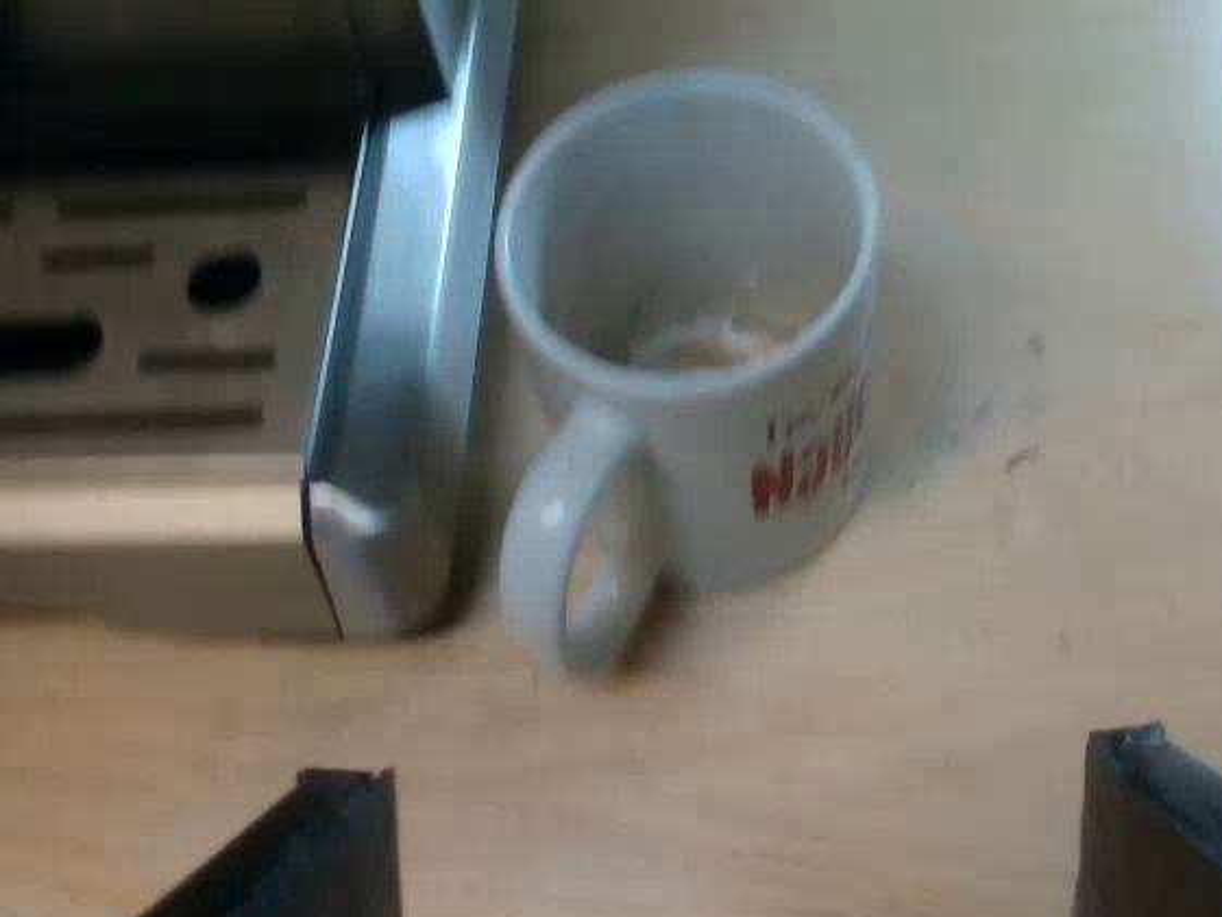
### How far should the jaws open to grab the white mug (cm)?
7.4 centimetres

### Compute the real length of the white mug. Report lengths in cm.
12.6 centimetres

